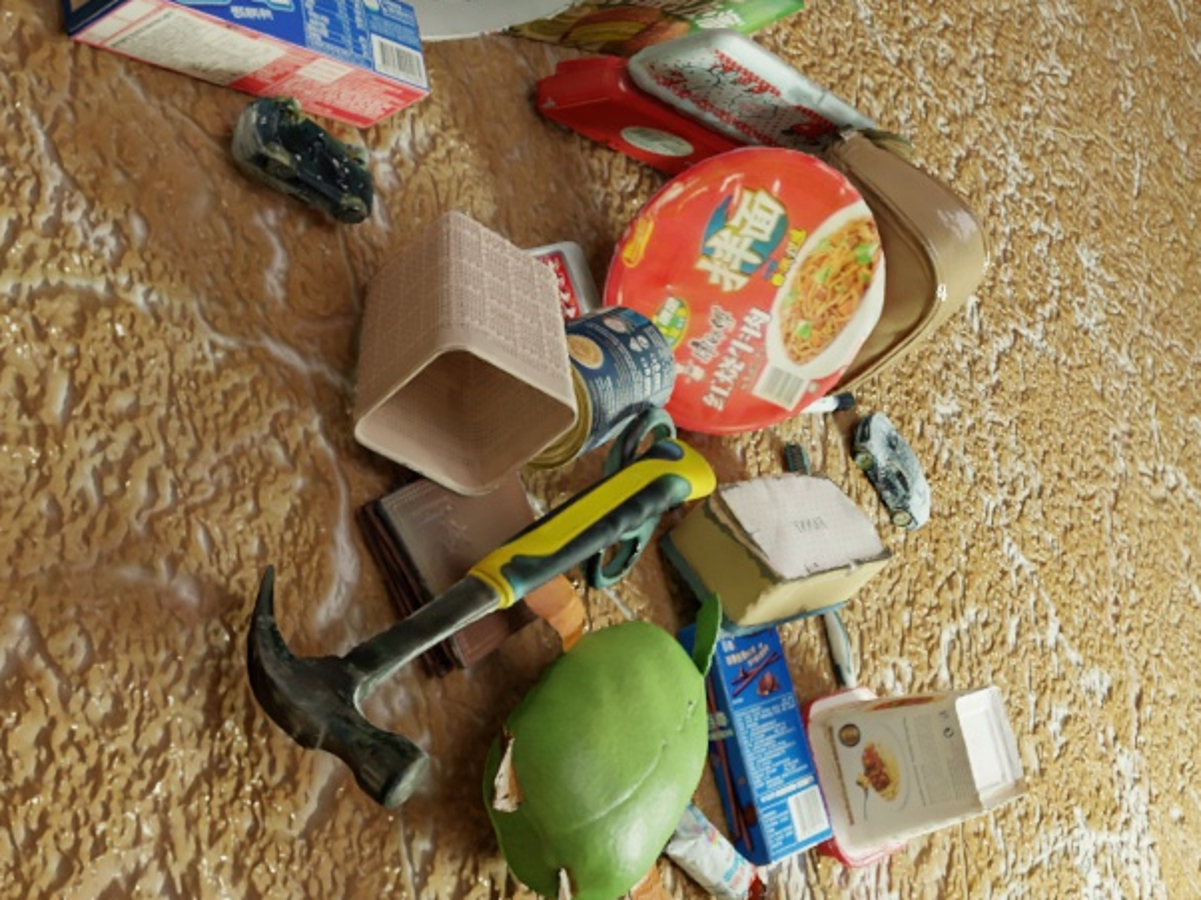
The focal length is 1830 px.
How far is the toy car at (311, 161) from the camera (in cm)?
95.7
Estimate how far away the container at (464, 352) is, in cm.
96.4
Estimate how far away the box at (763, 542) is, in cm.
120.2
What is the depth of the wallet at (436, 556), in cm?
98.6
